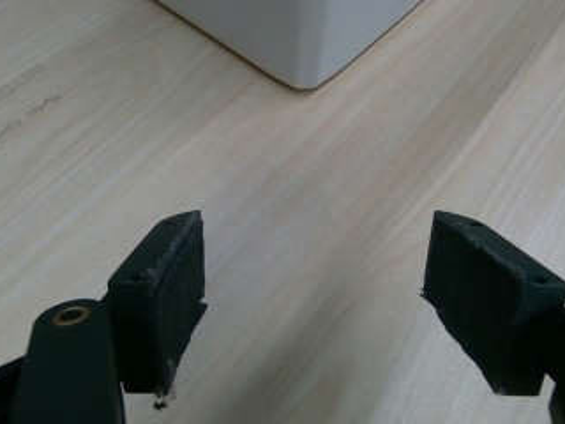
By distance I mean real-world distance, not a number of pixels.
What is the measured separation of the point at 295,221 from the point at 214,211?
0.121ft

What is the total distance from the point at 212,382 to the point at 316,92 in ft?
0.487

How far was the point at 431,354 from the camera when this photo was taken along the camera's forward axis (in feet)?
0.485

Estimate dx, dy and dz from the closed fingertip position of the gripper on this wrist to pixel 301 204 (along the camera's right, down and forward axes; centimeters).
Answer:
(-0.1, -1.1, 6.2)

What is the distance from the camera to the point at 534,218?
0.173 m

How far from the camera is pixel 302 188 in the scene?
0.179 meters

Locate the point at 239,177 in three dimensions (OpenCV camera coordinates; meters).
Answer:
(-0.020, -0.016, 0.181)

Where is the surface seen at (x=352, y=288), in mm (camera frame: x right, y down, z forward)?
(29, 32, 159)

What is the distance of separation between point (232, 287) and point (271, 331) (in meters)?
0.024

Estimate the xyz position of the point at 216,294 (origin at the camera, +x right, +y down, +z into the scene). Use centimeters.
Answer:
(-2.7, 3.4, 15.7)

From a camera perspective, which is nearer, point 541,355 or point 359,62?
point 541,355

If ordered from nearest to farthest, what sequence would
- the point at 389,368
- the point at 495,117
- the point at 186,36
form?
the point at 389,368 < the point at 495,117 < the point at 186,36

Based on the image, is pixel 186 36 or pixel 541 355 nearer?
pixel 541 355

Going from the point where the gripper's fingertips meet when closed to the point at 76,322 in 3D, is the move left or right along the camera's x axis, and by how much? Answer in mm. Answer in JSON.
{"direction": "left", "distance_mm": 45}

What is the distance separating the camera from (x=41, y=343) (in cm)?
6.0

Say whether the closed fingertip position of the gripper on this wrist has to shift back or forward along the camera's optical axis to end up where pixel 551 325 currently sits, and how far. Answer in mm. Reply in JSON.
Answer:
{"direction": "back", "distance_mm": 44}

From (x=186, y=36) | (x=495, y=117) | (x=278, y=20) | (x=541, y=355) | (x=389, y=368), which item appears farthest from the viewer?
(x=186, y=36)

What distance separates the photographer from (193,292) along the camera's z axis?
0.093m

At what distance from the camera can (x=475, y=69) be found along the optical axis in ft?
0.698

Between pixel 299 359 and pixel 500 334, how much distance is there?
87 mm

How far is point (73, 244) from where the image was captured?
166 mm

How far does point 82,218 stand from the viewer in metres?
0.172

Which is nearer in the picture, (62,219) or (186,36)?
(62,219)

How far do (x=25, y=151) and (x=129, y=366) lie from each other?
0.163 meters

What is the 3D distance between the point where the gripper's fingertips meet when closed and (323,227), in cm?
5.8

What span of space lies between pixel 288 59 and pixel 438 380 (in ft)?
0.499

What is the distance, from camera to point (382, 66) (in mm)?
213
